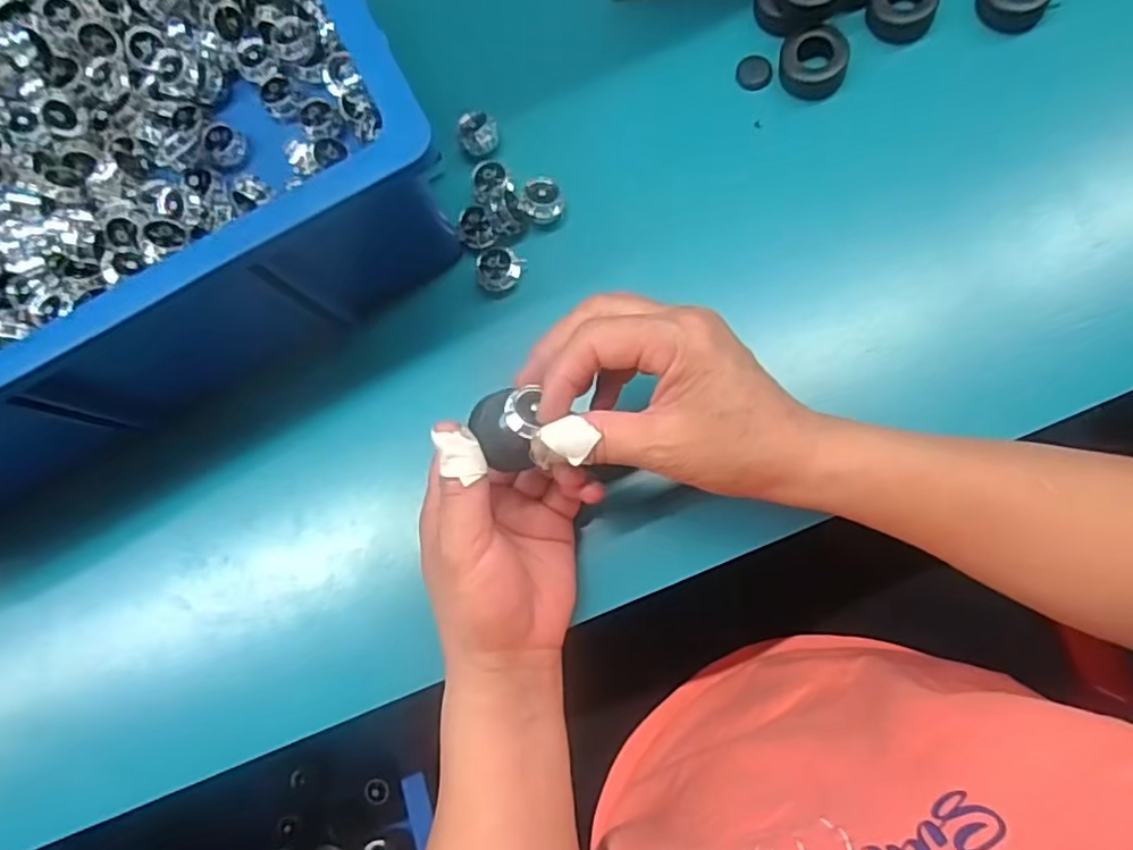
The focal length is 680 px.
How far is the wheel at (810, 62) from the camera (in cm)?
39.1
